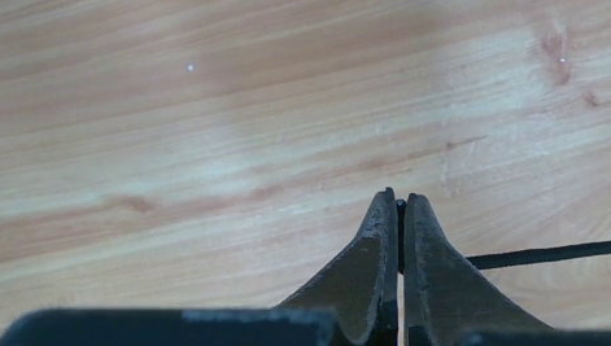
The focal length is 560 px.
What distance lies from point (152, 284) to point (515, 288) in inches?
7.23

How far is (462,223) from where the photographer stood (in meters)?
0.28

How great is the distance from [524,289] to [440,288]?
0.761ft

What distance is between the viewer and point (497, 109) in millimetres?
263

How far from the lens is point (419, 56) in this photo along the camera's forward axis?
25.7cm

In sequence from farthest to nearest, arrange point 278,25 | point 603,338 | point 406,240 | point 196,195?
point 196,195 > point 278,25 > point 406,240 > point 603,338

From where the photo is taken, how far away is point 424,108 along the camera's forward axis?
26.3 centimetres

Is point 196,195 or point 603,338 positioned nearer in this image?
point 603,338

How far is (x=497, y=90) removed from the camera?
26.0cm

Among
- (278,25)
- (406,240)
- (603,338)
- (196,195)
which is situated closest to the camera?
(603,338)

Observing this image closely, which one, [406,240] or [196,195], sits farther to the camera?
[196,195]

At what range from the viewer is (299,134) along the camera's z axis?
10.53 inches

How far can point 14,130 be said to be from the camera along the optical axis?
0.880 ft

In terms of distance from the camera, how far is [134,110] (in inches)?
10.43

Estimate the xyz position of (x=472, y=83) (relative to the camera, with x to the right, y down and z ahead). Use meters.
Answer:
(0.080, -0.043, 0.260)

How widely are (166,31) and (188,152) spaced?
0.06 m

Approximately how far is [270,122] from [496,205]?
0.12 metres

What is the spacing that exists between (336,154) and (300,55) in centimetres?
5.0

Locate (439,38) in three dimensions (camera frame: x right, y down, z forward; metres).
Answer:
(0.063, -0.063, 0.254)

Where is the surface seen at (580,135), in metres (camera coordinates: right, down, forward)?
(0.140, -0.019, 0.266)

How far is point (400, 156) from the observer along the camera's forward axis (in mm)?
270

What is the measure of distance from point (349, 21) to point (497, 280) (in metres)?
0.15

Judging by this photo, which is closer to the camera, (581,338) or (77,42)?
(581,338)
